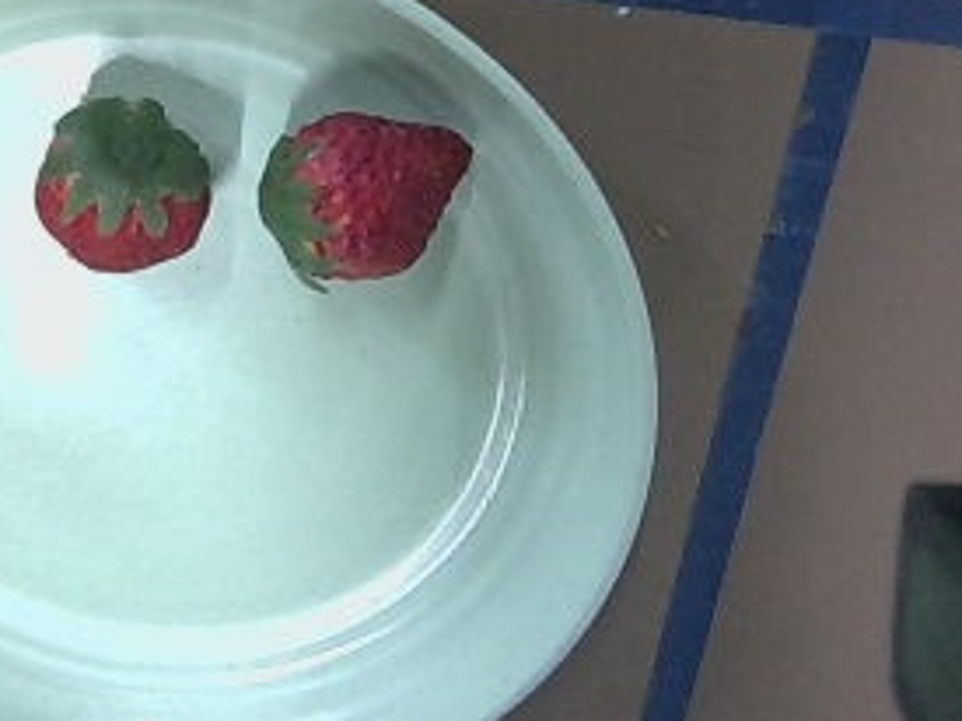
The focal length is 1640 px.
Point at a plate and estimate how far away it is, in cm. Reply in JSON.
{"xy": [260, 533], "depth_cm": 34.1}
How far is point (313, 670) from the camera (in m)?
0.348
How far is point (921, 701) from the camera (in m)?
0.139
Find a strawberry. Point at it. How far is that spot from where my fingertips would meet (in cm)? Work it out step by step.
Where the fingertips would meet: pixel (401, 521), depth ≈ 15.9 cm
Strawberry: pixel (351, 197), depth ≈ 28.2 cm
Ahead = object depth − fingertip depth = 28.2 − 15.9 = 12.3 cm
Right of the fingertips ≈ 0.0 cm
Down from the fingertips ≈ -2.6 cm
Straight-line distance = √(ahead² + right² + down²) = √(12.3² + 0.0² + (-2.6)²) = 12.6 cm
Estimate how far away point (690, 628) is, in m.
0.349
